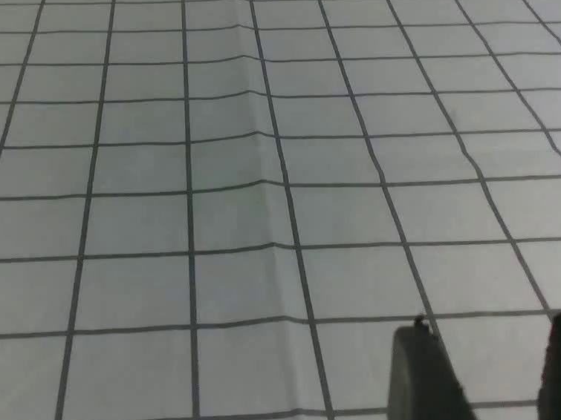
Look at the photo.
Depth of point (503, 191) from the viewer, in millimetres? 342
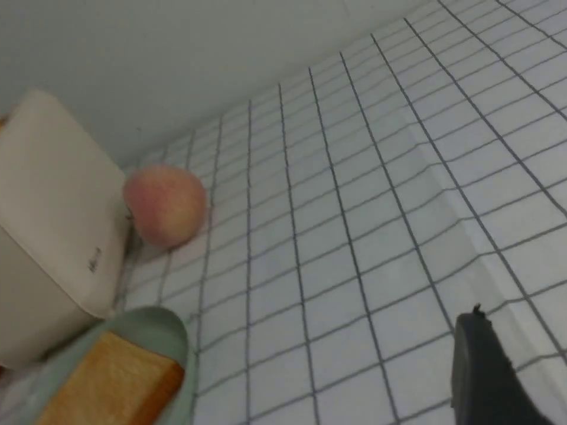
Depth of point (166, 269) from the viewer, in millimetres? 560
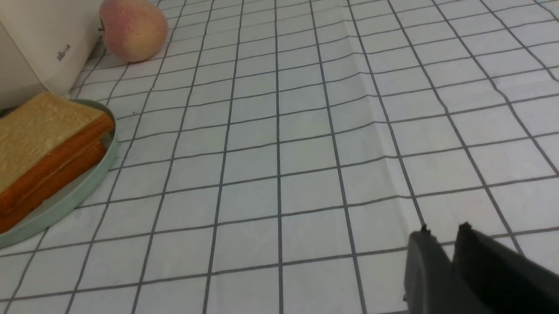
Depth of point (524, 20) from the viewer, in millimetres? 392
